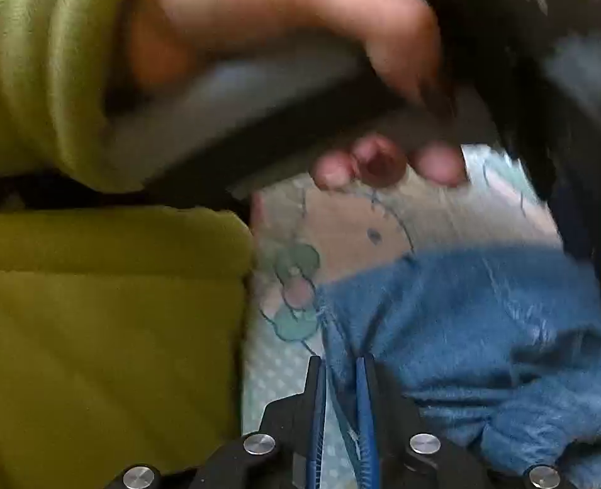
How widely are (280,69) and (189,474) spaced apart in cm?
9.8

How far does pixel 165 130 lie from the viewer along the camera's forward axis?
0.101 metres

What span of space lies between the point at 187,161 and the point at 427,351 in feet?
0.322

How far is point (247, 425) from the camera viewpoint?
0.159m

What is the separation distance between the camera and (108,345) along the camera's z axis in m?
0.133

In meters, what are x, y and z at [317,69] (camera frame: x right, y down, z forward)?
(0.003, -0.043, 0.089)

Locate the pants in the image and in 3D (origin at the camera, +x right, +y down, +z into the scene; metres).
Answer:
(525,355), at (0.075, 0.036, 0.110)

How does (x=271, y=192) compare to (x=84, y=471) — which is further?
(x=271, y=192)

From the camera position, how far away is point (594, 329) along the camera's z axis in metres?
0.112

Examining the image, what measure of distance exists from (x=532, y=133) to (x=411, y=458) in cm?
7.6

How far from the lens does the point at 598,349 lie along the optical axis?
0.374 feet

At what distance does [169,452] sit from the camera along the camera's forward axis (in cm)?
12.6

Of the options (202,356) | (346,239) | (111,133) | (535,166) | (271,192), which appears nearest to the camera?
(535,166)

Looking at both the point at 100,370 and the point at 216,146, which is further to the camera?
the point at 100,370

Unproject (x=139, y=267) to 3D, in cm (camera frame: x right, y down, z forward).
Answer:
(-6.9, 0.9, 15.6)

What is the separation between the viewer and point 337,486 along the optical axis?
5.02 inches

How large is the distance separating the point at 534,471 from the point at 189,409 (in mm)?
127

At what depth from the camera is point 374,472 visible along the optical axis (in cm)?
6.9
